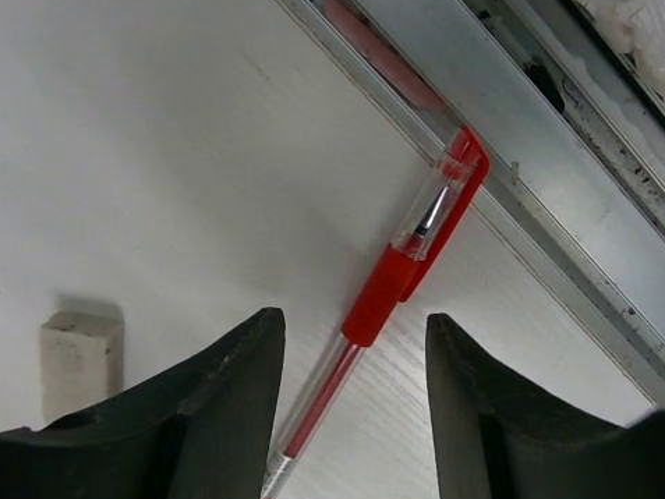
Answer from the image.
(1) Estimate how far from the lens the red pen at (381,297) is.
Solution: 148 mm.
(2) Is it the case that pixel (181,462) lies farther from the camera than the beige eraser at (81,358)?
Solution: Nope.
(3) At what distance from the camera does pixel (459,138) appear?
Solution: 135 mm.
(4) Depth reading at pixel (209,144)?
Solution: 147 mm.
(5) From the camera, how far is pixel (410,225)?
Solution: 144 mm.
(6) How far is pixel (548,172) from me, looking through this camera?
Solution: 150 mm.
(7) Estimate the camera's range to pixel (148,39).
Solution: 140 mm.
